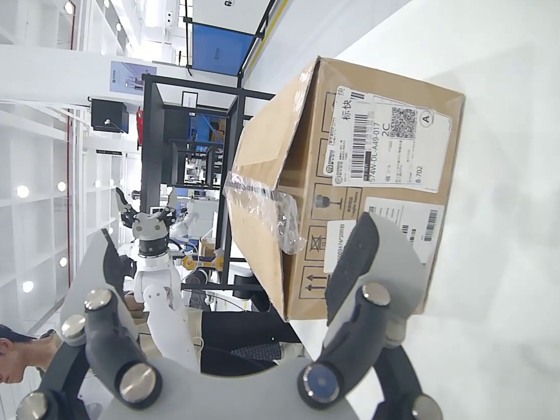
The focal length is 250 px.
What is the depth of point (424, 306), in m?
0.261
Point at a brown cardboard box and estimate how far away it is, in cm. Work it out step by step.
Position in the image: (281, 151)
Opposite edges: (314, 318), (362, 66)
Span in the image = sqrt((362 - 314)^2 + (318 - 66)^2) = 257 px
Real span: about 23.2 cm
Depth = focal length * real span / span in the image = 250 * 23.2 / 257 = 22.6 cm
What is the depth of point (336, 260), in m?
0.227
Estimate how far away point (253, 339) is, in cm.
92.7
